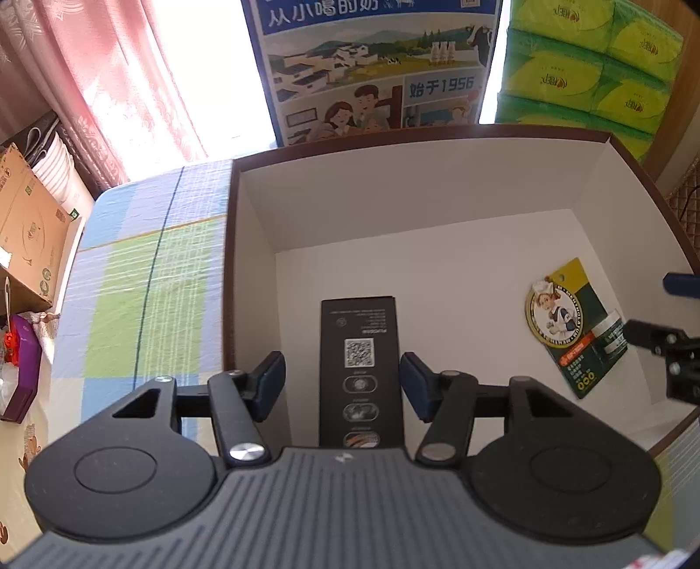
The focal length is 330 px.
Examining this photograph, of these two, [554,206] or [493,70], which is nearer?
[493,70]

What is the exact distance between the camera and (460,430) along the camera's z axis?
6.8cm

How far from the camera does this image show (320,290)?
281mm

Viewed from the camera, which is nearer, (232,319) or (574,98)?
(232,319)

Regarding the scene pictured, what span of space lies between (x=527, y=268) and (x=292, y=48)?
274mm

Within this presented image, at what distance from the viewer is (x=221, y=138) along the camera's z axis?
3.857 ft

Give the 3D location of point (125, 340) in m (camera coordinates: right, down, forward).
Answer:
(-0.217, 0.061, 0.269)

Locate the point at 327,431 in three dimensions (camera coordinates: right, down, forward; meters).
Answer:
(-0.008, 0.077, 0.152)

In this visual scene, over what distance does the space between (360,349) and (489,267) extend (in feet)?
0.56

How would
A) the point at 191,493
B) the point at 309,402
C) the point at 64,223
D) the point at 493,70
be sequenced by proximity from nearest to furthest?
the point at 191,493, the point at 309,402, the point at 493,70, the point at 64,223

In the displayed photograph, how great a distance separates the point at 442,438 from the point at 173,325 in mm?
278

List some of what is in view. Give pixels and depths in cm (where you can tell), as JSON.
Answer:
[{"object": "black carton", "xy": [360, 367], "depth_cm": 16.8}, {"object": "open box", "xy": [635, 175]}, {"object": "desk", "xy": [145, 280], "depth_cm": 30.2}]

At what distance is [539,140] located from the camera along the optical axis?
0.22 metres

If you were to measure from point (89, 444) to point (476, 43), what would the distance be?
351 millimetres

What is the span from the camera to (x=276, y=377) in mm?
123

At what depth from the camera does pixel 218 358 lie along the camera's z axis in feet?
0.85

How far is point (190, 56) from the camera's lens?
840mm

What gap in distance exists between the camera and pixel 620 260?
240 mm
